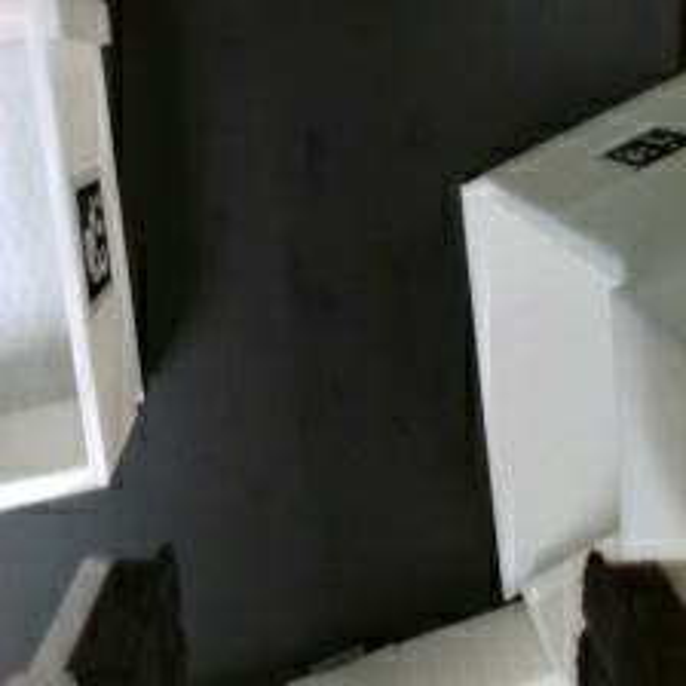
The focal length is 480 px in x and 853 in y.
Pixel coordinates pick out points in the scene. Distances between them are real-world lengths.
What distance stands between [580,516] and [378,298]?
0.383ft

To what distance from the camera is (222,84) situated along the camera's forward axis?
178mm

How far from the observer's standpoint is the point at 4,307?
0.18 m

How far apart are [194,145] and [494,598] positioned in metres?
0.18

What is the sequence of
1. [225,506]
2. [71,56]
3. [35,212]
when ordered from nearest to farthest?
1. [71,56]
2. [35,212]
3. [225,506]

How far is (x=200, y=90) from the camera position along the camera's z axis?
0.18 meters

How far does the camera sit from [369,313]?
0.20 m

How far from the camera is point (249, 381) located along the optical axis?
198 mm

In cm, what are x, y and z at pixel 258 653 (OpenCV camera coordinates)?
(-4.0, 8.1, 21.9)

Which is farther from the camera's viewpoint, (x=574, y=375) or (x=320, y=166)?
(x=574, y=375)

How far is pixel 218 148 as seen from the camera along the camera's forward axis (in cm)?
18.1

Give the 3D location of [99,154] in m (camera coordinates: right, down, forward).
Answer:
(-0.086, -0.035, 0.167)

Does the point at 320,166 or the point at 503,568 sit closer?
the point at 320,166

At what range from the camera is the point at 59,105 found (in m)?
0.14

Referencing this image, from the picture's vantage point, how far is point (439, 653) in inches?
8.72

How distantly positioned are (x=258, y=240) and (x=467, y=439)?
0.338 feet

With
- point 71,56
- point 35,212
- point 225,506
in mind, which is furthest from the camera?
point 225,506

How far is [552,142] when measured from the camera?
0.643 ft

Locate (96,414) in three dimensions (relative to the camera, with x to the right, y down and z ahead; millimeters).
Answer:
(-79, 14, 152)

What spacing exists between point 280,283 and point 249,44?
0.168 ft

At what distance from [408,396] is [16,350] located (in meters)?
0.15

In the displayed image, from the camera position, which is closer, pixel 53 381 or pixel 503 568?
pixel 53 381

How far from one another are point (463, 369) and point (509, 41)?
7.6 cm
